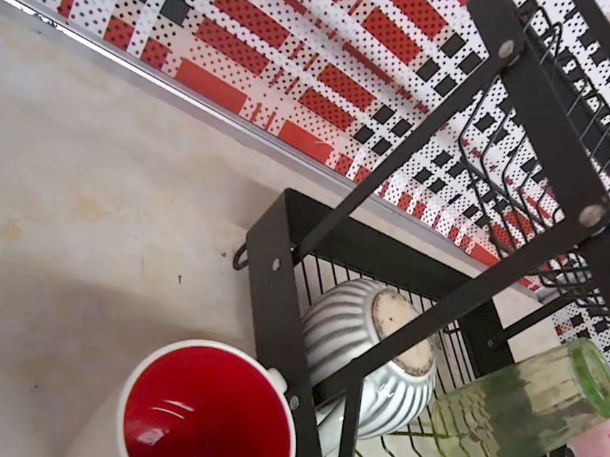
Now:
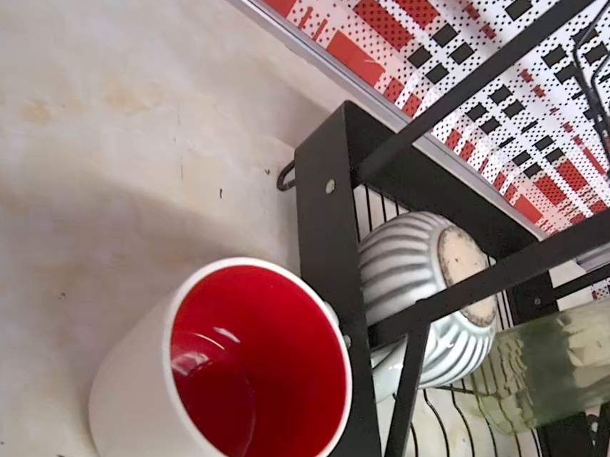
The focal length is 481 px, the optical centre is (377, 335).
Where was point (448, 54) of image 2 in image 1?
[389, 129]
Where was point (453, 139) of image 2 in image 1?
[405, 200]
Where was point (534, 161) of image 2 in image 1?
[483, 212]
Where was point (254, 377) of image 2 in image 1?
[214, 442]
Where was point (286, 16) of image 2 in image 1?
[238, 113]
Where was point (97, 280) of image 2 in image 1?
[67, 369]
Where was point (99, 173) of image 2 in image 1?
[66, 275]
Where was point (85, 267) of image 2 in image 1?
[55, 359]
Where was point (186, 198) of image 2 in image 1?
[147, 287]
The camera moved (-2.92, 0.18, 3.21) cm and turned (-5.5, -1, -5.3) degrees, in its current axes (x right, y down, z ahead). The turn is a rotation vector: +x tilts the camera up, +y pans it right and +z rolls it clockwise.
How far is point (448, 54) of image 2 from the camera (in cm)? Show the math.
Same point in image 1: (389, 129)
Lens distortion: small, but non-square pixels can throw off triangulation
Depth by eye ≈ 51.2 cm
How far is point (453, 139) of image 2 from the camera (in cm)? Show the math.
Same point in image 1: (405, 200)
Lens distortion: small, but non-square pixels can throw off triangulation
Depth by eye ≈ 61.6 cm
